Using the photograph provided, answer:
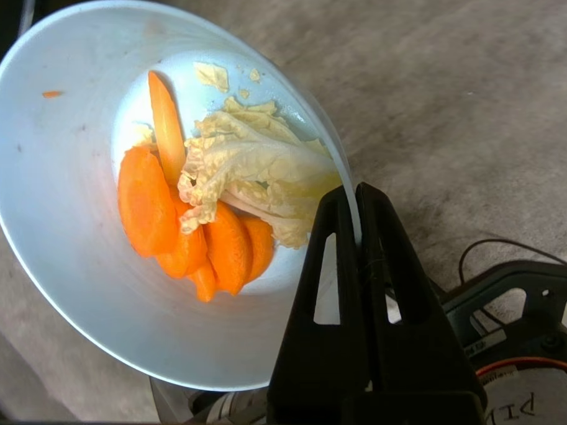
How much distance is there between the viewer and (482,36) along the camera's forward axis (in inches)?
24.15

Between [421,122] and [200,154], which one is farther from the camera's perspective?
[421,122]

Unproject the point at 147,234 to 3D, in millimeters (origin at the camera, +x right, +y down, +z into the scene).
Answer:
(-47, 8, 145)

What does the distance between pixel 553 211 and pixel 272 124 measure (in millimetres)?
721

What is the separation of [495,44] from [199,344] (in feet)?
2.211

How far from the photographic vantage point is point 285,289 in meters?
0.167

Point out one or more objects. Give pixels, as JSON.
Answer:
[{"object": "dish", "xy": [66, 250]}]

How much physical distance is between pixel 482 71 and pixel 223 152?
63.9 centimetres

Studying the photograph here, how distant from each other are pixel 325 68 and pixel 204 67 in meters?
0.584

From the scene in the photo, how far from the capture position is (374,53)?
25.83 inches

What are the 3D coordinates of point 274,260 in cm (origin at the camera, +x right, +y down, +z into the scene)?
(-0.3, 1.9, 16.1)

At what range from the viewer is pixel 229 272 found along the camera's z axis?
14.7 centimetres

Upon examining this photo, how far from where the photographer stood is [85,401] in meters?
1.055

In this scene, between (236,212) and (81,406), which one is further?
(81,406)

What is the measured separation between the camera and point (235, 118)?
14.0 centimetres

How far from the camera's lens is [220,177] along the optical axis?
0.137m

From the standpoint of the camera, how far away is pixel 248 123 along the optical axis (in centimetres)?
14.0

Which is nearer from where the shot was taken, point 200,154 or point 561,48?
point 200,154
